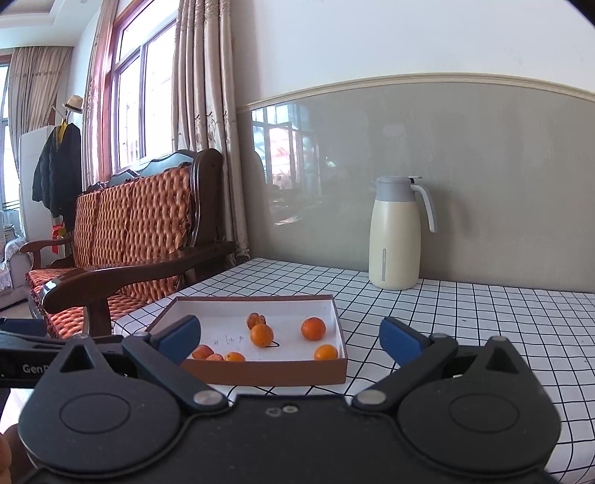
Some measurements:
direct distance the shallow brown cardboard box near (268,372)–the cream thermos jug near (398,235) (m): 0.440
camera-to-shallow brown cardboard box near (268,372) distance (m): 0.356
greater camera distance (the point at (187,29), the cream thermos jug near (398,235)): point at (187,29)
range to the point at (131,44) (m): 1.433
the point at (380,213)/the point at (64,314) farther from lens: point at (64,314)
